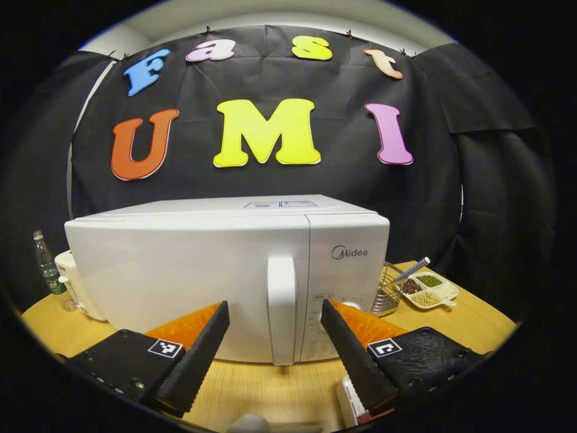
(1) Find the distance between the divided dish near (430, 290) and the camera. Measure in millimetres. A rough figure will do.
Solution: About 311 millimeters
(2) Find the distance between the spot at (214, 162) and the camera. Measure in millimetres. A rough figure will do.
Solution: About 552 millimeters
(3) Find the distance between the spot at (204, 344) and the camera. Measure in millimetres. A rough figure will do.
Solution: About 79 millimeters
(4) Find the distance between the spot at (318, 272) and the camera. Measure in millimetres. A rough figure will do.
Solution: About 146 millimeters
(5) Find the distance between the spot at (370, 301) and the camera. Measure in millimetres. A rough figure will do.
Solution: About 157 millimeters
(6) Find the distance between the spot at (221, 286) and the camera. Measure in millimetres. A rough figure will do.
Solution: About 144 millimeters
(7) checking depth order, the spot at (369, 276) or the spot at (184, 189) nearer the camera?
Solution: The spot at (369, 276)
(8) Calculate the distance from the spot at (221, 286) to the divided dish near (430, 290). Measure in millimetres. A rough figure will do.
Solution: About 426 millimeters
